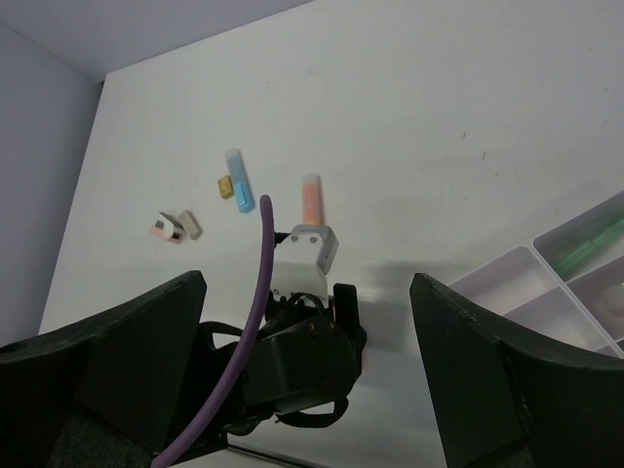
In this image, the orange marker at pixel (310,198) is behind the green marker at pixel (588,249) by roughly 0.168 m.
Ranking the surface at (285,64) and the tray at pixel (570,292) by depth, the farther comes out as the surface at (285,64).
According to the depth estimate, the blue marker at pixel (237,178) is 0.599 m from the camera.
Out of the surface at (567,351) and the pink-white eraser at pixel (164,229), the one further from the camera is the pink-white eraser at pixel (164,229).
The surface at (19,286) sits 0.777 m from the camera.
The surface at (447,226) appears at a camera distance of 0.444 m.
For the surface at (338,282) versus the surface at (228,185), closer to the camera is the surface at (338,282).
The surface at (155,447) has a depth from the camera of 0.107 m.
